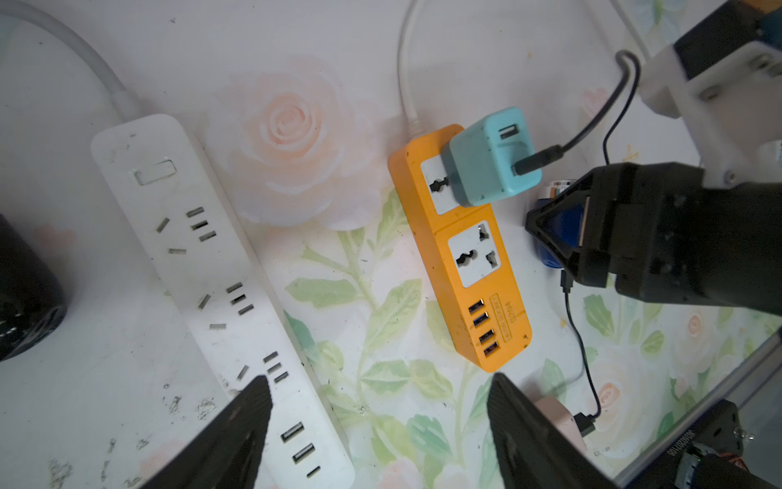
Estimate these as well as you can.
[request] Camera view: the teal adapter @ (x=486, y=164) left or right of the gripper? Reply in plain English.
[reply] The answer is right.
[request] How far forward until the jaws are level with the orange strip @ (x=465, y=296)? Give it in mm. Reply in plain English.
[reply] 86 millimetres forward.
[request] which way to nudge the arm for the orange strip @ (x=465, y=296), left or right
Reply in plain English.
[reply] The orange strip @ (x=465, y=296)? right.
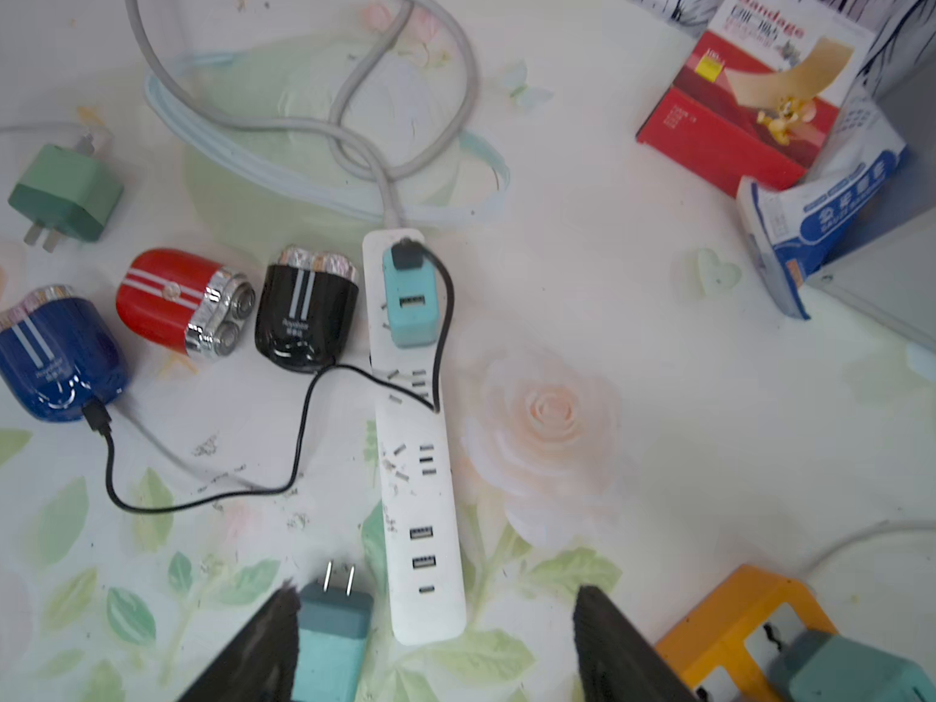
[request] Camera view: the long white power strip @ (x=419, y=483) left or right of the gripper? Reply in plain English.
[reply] The answer is left.
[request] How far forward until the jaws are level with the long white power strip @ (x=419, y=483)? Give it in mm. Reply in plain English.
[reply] 119 millimetres forward.
